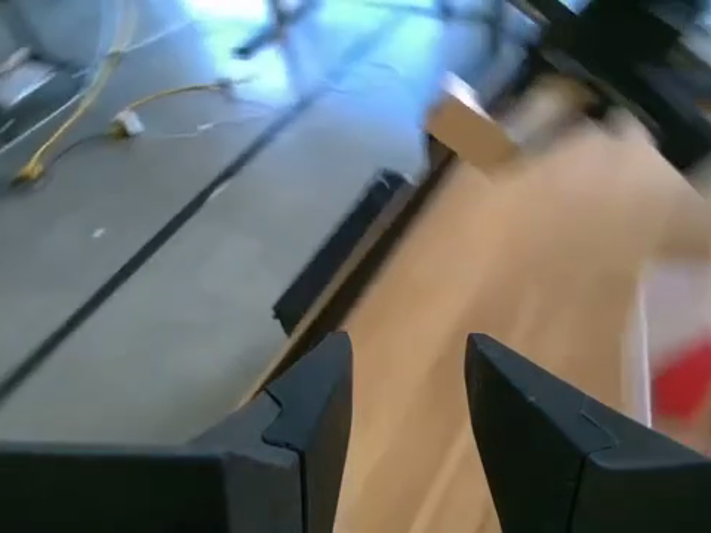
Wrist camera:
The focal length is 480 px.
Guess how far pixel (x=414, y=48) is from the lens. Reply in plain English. Looking through the camera, pixel (x=414, y=48) is about 260.6cm away.
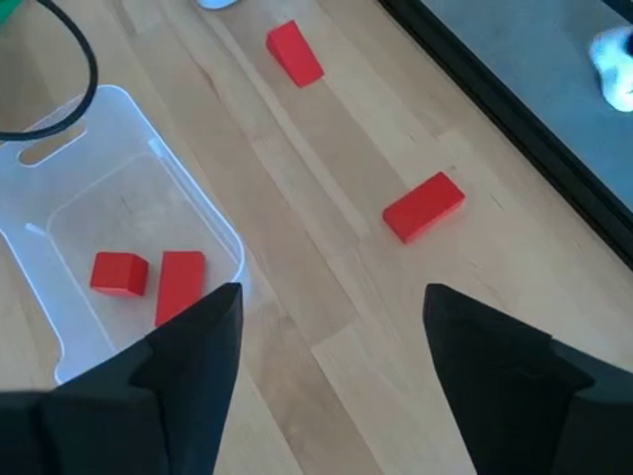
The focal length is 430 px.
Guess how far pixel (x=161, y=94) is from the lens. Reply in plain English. Looking through the camera, pixel (x=161, y=94) is about 41.2cm away.
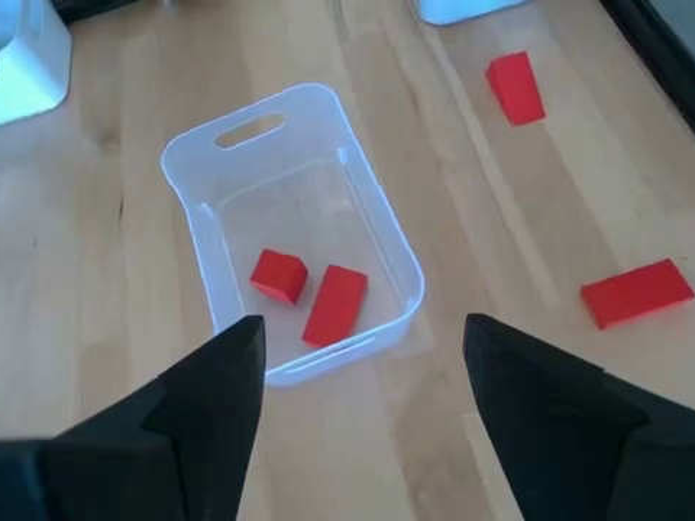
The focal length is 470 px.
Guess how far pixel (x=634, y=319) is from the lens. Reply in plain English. Looking through the camera, pixel (x=634, y=319) is about 31.6cm away.
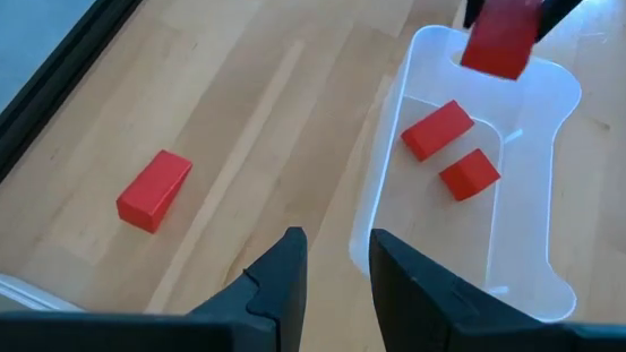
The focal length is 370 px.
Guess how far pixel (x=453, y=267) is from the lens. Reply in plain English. Looking through the camera, pixel (x=453, y=267) is about 31.0cm away.
